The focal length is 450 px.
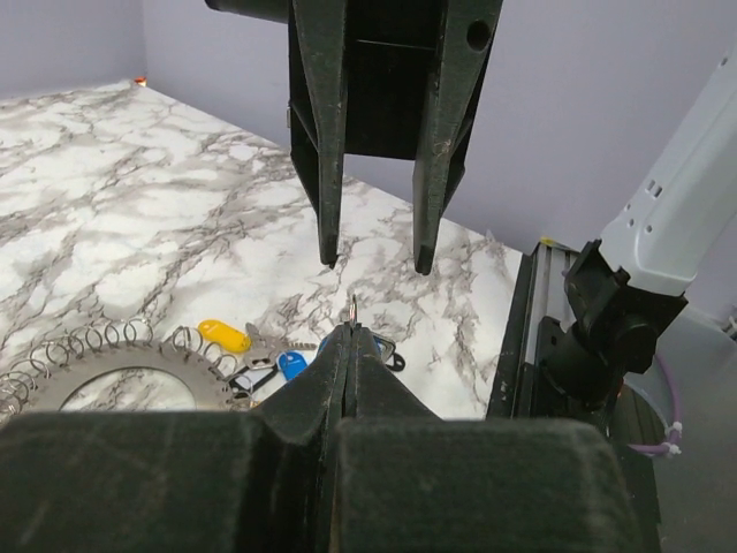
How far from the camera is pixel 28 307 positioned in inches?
13.88

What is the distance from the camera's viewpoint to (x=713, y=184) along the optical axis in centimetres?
29.7

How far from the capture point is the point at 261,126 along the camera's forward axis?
0.77 m

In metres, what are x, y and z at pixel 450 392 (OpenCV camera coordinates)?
(0.072, 0.100, 0.408)

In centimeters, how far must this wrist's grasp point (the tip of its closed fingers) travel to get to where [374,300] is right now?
33.1

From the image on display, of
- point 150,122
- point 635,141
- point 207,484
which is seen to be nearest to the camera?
point 207,484

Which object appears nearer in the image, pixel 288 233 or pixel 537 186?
pixel 288 233

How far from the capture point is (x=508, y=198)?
0.69 metres

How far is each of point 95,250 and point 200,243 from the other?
0.10 m

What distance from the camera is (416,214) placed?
167 millimetres

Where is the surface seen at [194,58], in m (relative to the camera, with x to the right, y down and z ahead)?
(-0.298, -0.376, 0.750)

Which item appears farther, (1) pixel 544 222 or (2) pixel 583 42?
(1) pixel 544 222

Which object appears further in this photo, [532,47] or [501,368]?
[532,47]

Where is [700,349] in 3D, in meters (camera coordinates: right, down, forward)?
(0.431, 0.088, 0.583)

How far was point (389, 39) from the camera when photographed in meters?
0.17

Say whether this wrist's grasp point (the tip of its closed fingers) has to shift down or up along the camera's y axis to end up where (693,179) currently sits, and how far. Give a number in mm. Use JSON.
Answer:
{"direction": "up", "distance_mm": 88}

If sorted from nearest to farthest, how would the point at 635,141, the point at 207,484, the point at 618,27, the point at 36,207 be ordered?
1. the point at 207,484
2. the point at 36,207
3. the point at 618,27
4. the point at 635,141

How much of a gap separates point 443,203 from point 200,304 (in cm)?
30.8

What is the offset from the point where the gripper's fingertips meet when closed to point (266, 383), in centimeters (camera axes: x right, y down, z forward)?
(-7.7, 6.2, 21.0)

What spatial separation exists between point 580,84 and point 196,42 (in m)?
0.60

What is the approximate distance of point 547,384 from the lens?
441 mm

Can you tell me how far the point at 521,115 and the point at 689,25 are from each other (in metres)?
0.20

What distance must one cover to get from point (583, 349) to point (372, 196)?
0.37m

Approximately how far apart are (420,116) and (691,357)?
1.811 feet

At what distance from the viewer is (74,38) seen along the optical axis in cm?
65.5

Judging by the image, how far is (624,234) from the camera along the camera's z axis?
0.35m

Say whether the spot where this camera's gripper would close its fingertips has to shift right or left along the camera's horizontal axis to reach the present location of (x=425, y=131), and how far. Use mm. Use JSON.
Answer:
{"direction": "right", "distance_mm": 26}
